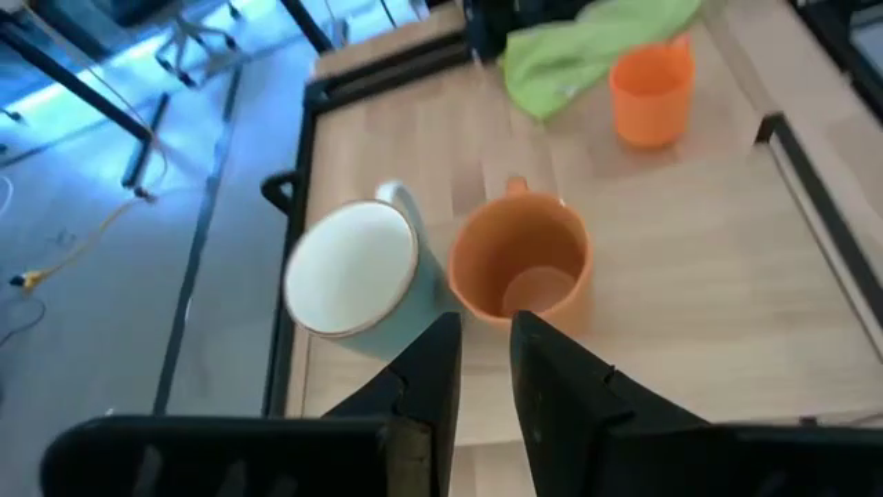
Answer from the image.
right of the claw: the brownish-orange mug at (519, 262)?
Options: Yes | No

Yes

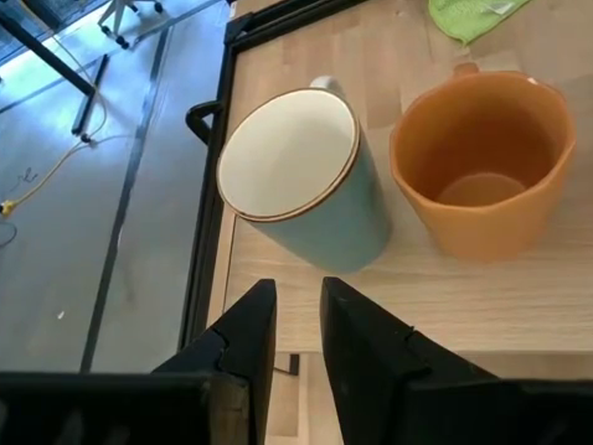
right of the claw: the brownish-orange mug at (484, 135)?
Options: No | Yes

Yes

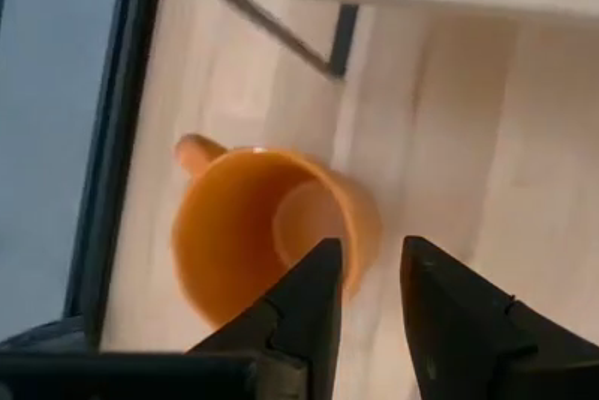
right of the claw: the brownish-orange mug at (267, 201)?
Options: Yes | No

No

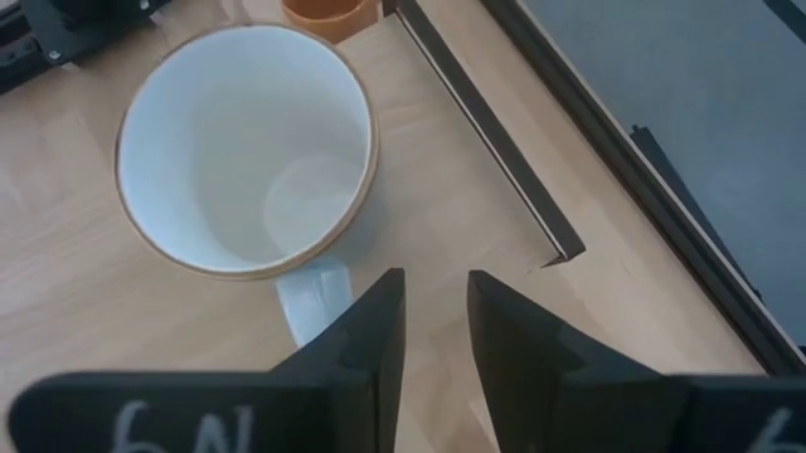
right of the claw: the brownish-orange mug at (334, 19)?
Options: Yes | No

No

